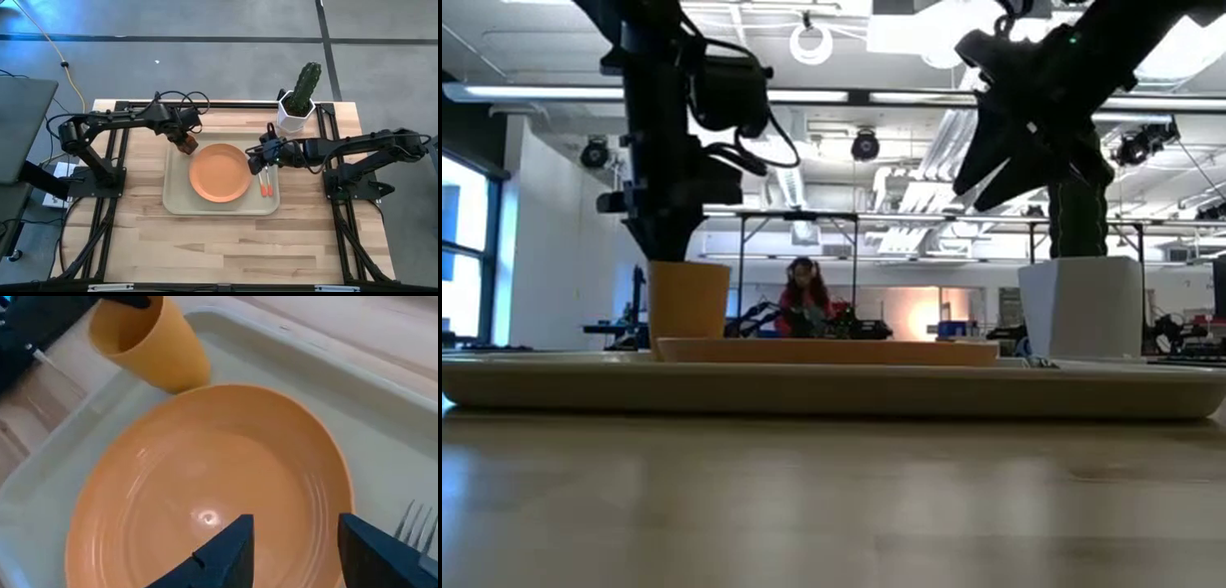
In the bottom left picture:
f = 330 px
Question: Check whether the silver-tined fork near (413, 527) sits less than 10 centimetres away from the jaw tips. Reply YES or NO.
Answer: NO

